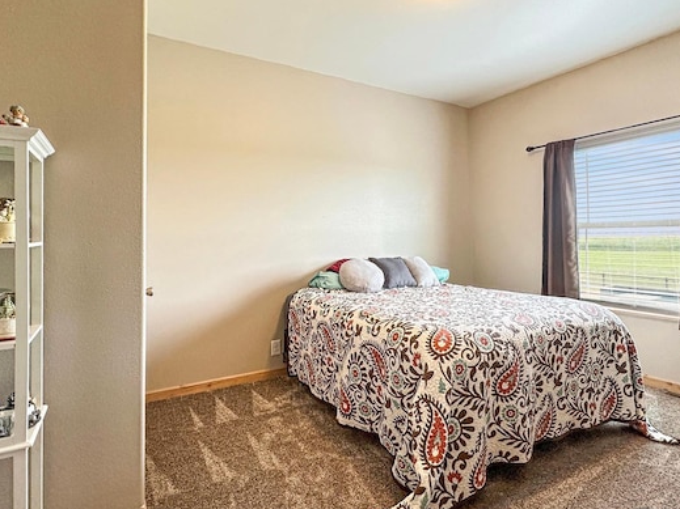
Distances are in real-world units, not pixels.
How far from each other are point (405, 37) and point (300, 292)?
6.77ft

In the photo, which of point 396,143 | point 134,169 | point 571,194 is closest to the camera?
point 134,169

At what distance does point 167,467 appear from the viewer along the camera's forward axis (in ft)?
6.24

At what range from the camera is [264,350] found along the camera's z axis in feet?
10.1

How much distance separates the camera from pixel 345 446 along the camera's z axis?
2035 millimetres

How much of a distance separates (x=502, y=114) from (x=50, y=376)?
4.08 m

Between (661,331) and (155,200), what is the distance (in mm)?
3802

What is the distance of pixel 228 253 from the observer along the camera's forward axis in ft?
9.75

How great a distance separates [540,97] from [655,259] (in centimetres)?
176

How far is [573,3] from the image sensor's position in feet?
7.22

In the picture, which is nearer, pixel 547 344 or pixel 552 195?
pixel 547 344

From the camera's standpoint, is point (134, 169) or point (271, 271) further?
point (271, 271)

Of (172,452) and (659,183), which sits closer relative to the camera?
(172,452)

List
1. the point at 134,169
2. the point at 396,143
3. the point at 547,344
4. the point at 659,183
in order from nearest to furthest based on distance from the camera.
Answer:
the point at 134,169 → the point at 547,344 → the point at 659,183 → the point at 396,143

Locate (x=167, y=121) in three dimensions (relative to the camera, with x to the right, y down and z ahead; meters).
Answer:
(-1.22, -0.96, 2.75)

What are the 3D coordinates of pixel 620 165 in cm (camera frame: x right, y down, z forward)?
(228, -72, 288)

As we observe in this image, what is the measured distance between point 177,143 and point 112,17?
145 centimetres

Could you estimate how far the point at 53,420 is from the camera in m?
1.33

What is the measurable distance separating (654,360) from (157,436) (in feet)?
11.2

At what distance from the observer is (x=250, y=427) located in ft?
7.51

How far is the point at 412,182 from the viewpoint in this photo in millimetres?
3791

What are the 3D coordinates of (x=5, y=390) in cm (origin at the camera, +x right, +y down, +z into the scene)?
(-104, 43, 127)

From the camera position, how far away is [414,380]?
1620 mm
